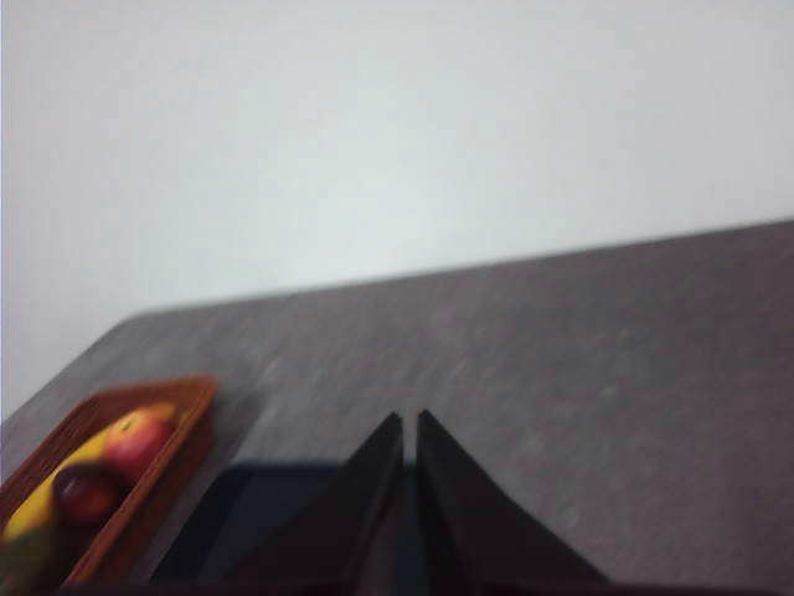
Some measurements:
<question>how much to nudge the hand left or right for the black tray near x=268, y=509
[centimeters]</question>
<answer>12.5 centimeters left.</answer>
<question>Which way, up or down in the wrist camera picture, should the jaws move so they point straight at the black tray near x=268, y=509?</question>
<answer>Down.</answer>
